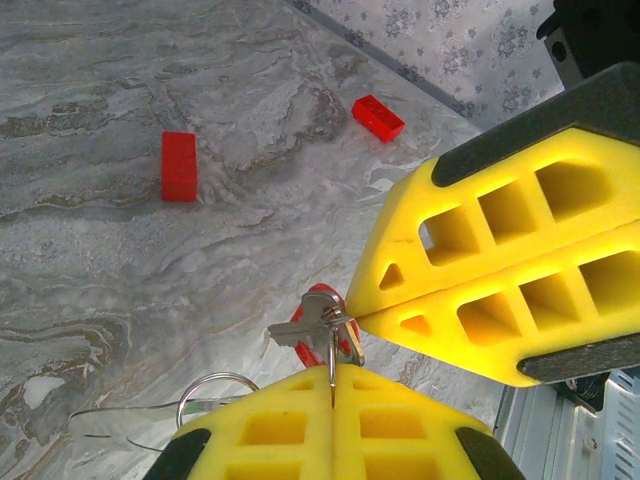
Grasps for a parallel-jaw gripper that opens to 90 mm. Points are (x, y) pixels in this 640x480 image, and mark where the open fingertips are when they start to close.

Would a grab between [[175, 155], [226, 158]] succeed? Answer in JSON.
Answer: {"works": false, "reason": "finger_hits_object"}

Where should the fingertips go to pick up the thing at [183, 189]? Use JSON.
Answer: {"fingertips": [[149, 171], [207, 174]]}

